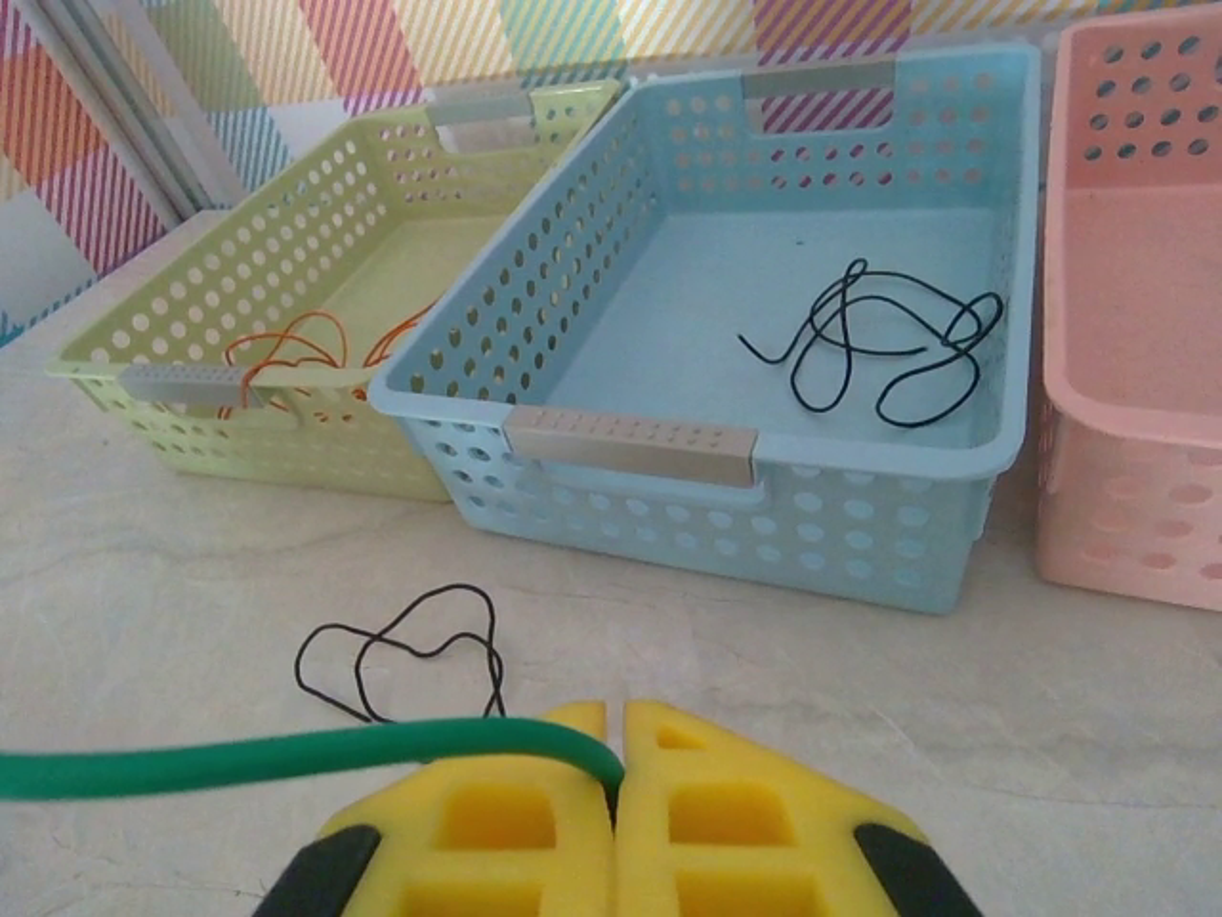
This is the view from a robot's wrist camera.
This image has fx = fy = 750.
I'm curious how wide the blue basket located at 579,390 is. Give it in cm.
I'd estimate 20.8 centimeters.
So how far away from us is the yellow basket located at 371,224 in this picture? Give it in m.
0.546 meters, roughly.
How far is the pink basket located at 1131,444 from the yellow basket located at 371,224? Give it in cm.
Around 49.8 centimeters.
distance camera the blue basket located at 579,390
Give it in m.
Its depth is about 0.372 meters.
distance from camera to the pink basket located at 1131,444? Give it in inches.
Estimated at 7.3 inches.
